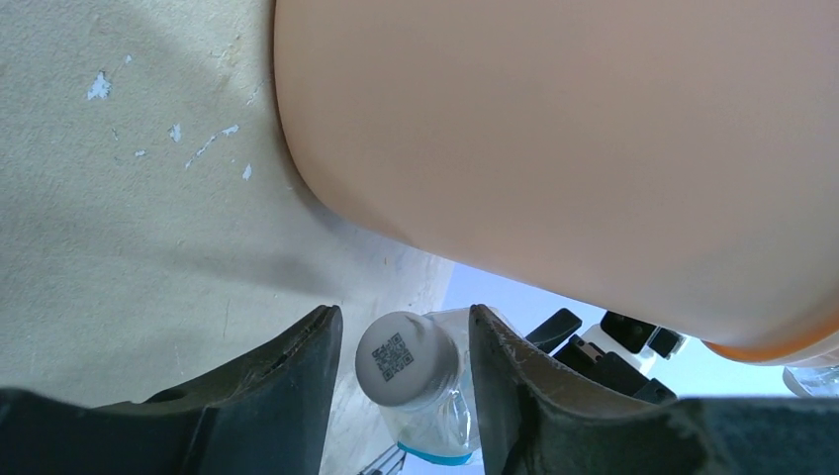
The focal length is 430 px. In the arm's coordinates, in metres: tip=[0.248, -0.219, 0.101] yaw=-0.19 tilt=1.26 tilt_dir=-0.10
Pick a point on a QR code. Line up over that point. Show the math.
QR code: pixel (392, 355)
Going straight down, the gripper lands at: (404, 310)
Gap right in the image ≈ -0.014 m
Gap up in the image ≈ -0.007 m
Image right, in the arm's axes = (cos(yaw), sin(yaw)) = (cos(-0.19), sin(-0.19)) = (0.982, -0.189)
Image up, in the arm's axes = (-sin(yaw), cos(yaw)) = (0.189, 0.982)
Move = gap right × image right + gap up × image up = -0.014 × (0.982, -0.189) + (-0.007) × (0.189, 0.982) = (-0.015, -0.004) m
New position = tip + move = (0.248, -0.219) + (-0.015, -0.004) = (0.233, -0.223) m
Length of the move = √((-0.015)² + (-0.004)²) = 0.016 m
Lined up already (within 0.02 m)? 0.016 < 0.02, so yes
